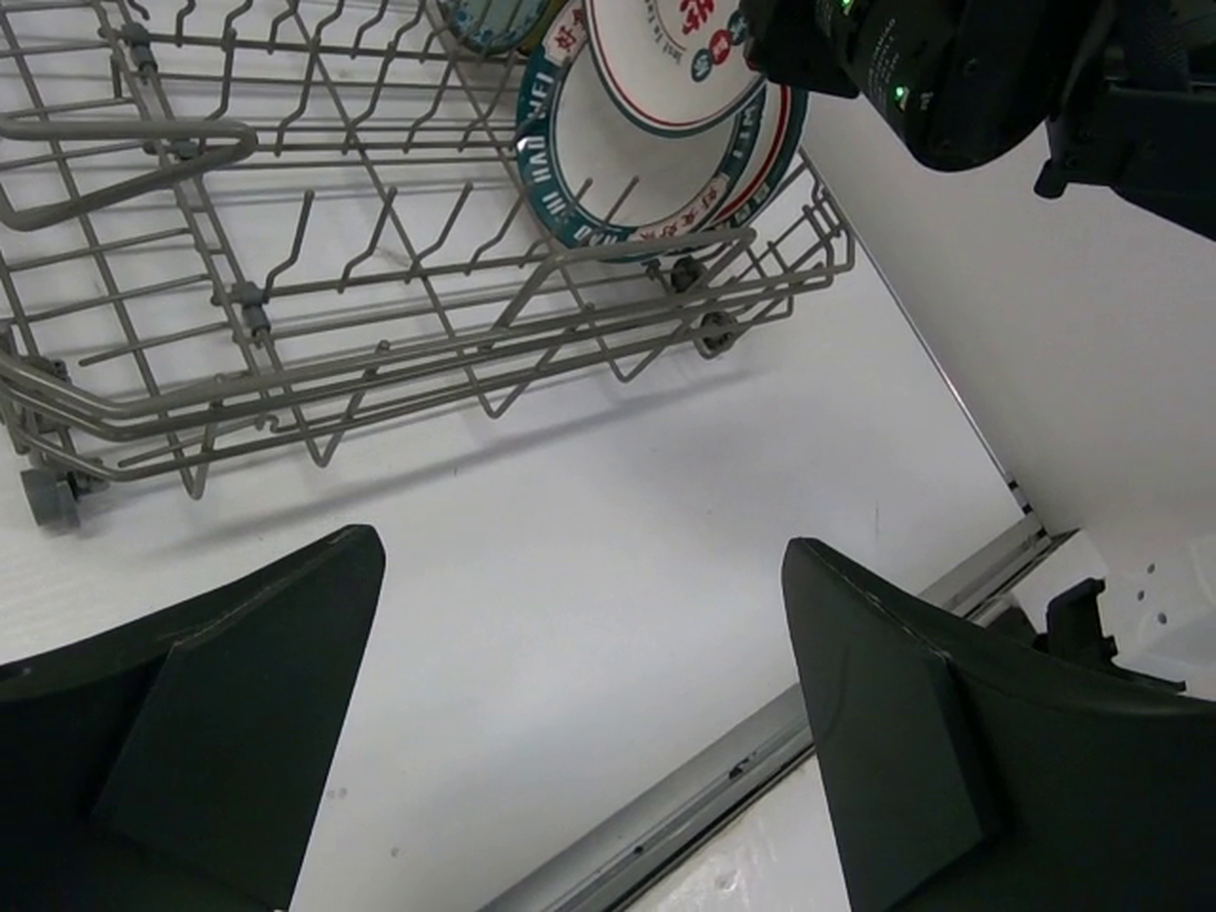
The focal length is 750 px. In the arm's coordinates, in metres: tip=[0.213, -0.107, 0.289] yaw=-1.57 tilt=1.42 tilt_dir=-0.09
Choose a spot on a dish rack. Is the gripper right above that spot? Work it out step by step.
Dish rack: at (272, 242)
Going straight down, the gripper lands at: (318, 742)
Offset right in the picture ~ -0.085 m
Offset up in the picture ~ 0.284 m
Picture right, in the arm's axes = (cos(yaw), sin(yaw)) = (cos(-1.57), sin(-1.57)) = (0.001, -1.000)
Picture up, in the arm's axes = (-sin(yaw), cos(yaw)) = (1.000, 0.001)
Move = offset right * picture right + offset up * picture up = -0.085 * (0.001, -1.000) + 0.284 * (1.000, 0.001) = (0.284, 0.085) m
New position = tip + move = (0.213, -0.107) + (0.284, 0.085) = (0.497, -0.022) m
Distance to move = sqrt(0.284**2 + 0.085**2) = 0.296 m
Lined up (within 0.02 m)? 0.296 >= 0.02, so no
